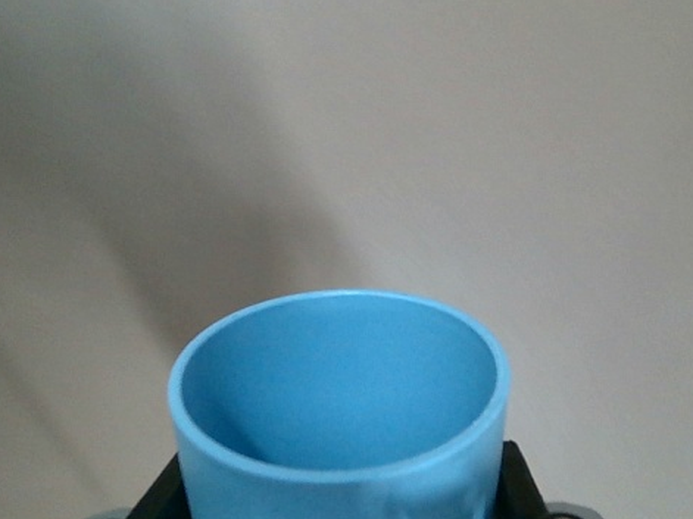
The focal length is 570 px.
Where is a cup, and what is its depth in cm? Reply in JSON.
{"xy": [340, 413], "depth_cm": 17.1}
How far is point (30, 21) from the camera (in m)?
0.243
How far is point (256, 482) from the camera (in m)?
0.102
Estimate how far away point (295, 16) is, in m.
0.260
